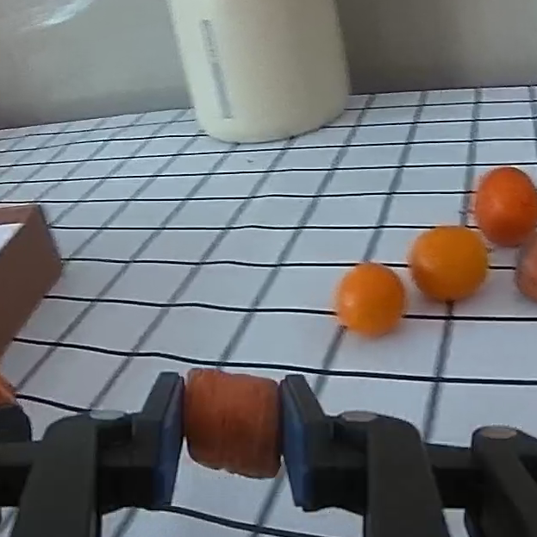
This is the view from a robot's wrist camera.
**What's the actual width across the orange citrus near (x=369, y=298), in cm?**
Looks like 3.0cm.

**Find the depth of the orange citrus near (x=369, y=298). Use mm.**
It's roughly 263mm from the lens.

